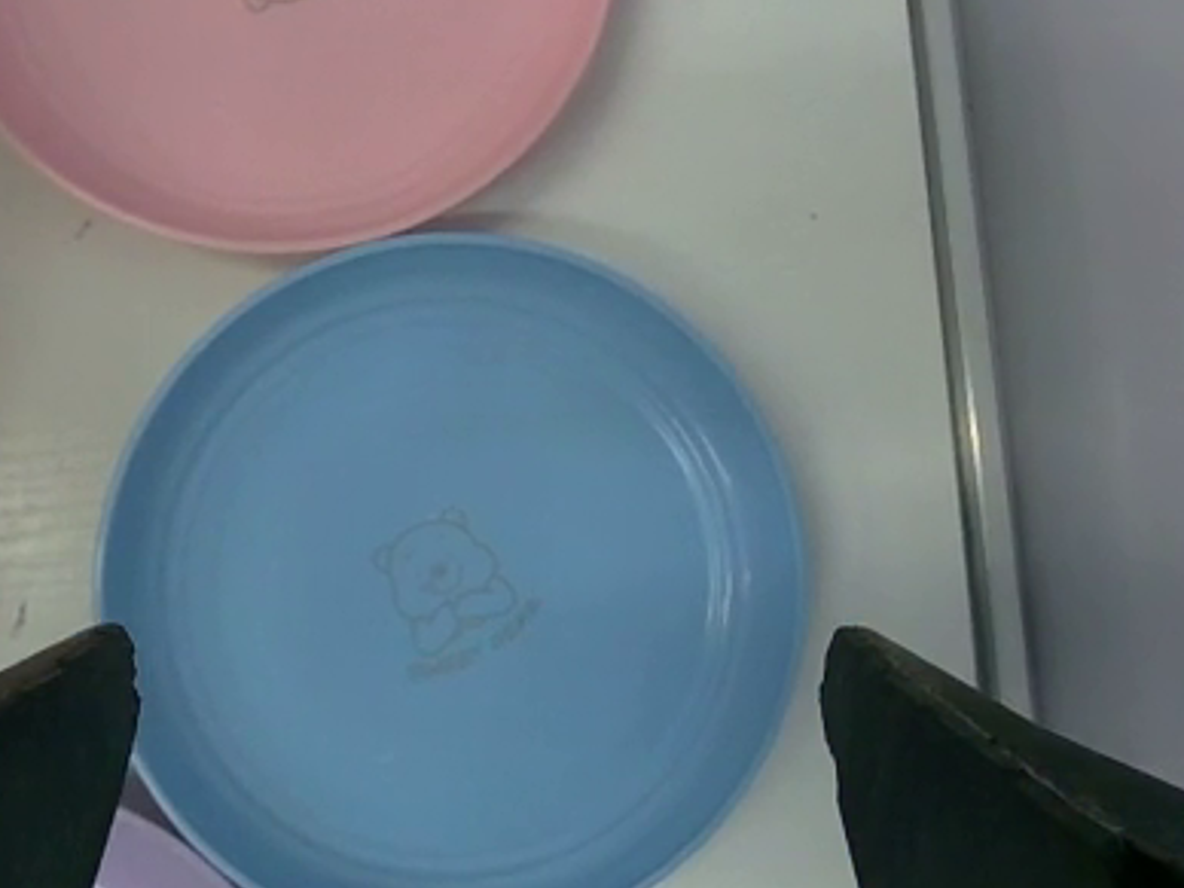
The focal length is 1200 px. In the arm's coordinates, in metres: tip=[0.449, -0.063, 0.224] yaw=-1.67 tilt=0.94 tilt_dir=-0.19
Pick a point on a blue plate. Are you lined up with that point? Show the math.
Blue plate: at (453, 578)
Where the gripper would land if lowered vertically: (424, 604)
Offset right in the picture ≈ 0.009 m
Offset up in the picture ≈ 0.007 m
Picture right, in the arm's axes = (cos(yaw), sin(yaw)) = (cos(-1.67), sin(-1.67)) = (-0.099, -0.995)
Picture up, in the arm's axes = (-sin(yaw), cos(yaw)) = (0.995, -0.099)
Move = offset right × picture right + offset up × picture up = 0.009 × (-0.099, -0.995) + 0.007 × (0.995, -0.099) = (0.006, -0.010) m
New position = tip + move = (0.449, -0.063) + (0.006, -0.010) = (0.455, -0.073) m
Distance to move = √(0.006² + (-0.010)²) = 0.012 m
Lined up (within 0.02 m)? 0.012 < 0.02, so yes
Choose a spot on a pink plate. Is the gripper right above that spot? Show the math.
Pink plate: at (279, 13)
Where the gripper would land if lowered vertically: (424, 604)
Offset right in the picture ≈ -0.044 m
Offset up in the picture ≈ 0.175 m
Picture right, in the arm's axes = (cos(yaw), sin(yaw)) = (cos(-1.67), sin(-1.67)) = (-0.099, -0.995)
Picture up, in the arm's axes = (-sin(yaw), cos(yaw)) = (0.995, -0.099)
Move = offset right × picture right + offset up × picture up = -0.044 × (-0.099, -0.995) + 0.175 × (0.995, -0.099) = (0.178, 0.026) m
New position = tip + move = (0.449, -0.063) + (0.178, 0.026) = (0.627, -0.037) m
Distance to move = √(0.178² + 0.026²) = 0.180 m
Lined up (within 0.02 m)? 0.180 ≥ 0.02, so no
